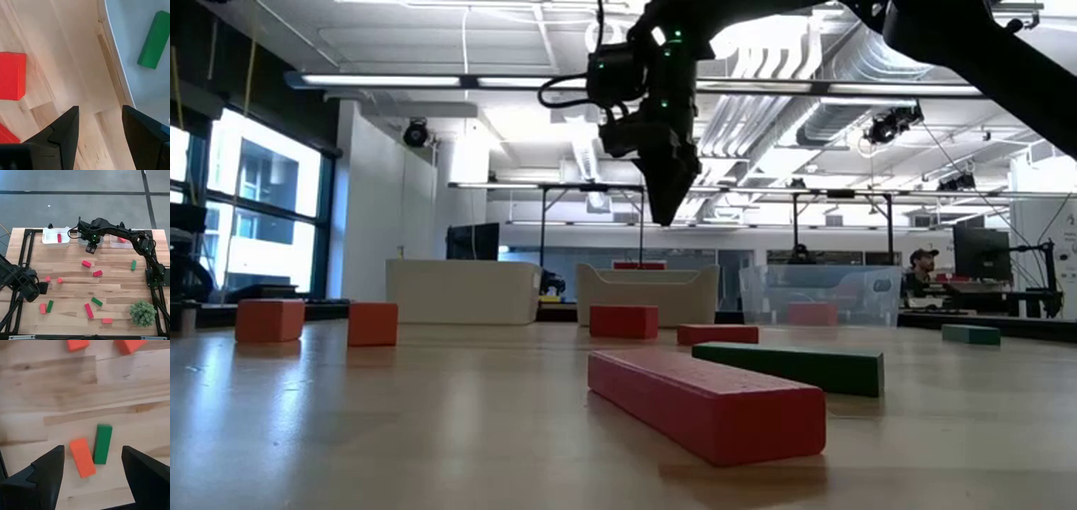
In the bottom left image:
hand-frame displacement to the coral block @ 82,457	0.3 inches left, 3.3 inches down, 5.2 inches forward
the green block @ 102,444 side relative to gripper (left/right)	Right
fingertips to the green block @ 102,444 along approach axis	6.1 inches
